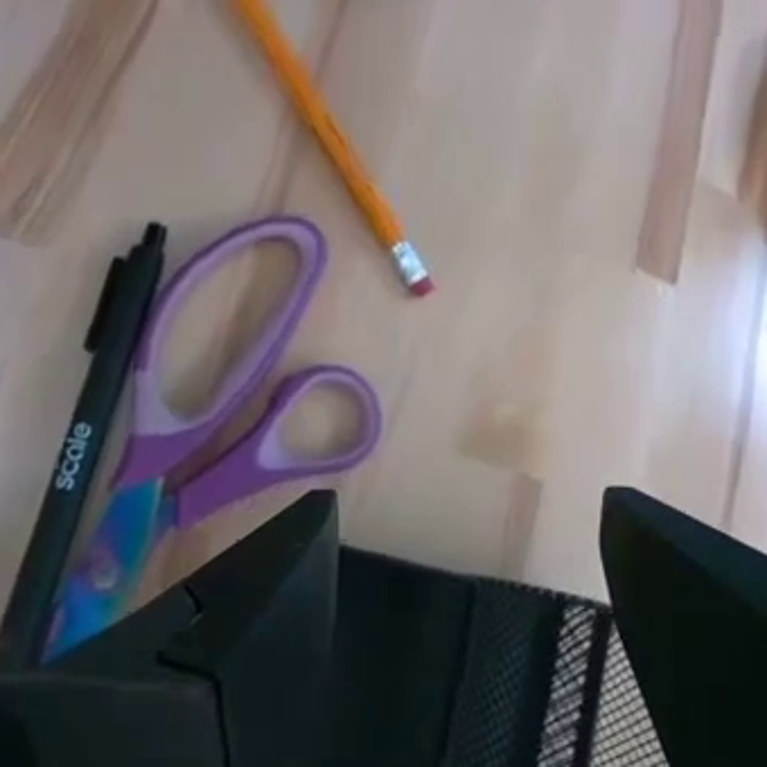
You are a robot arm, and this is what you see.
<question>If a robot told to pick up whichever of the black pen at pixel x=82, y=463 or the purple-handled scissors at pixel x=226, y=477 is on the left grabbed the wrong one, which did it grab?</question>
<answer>The purple-handled scissors</answer>
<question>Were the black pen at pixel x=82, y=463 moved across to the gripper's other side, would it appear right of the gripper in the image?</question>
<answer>Yes</answer>
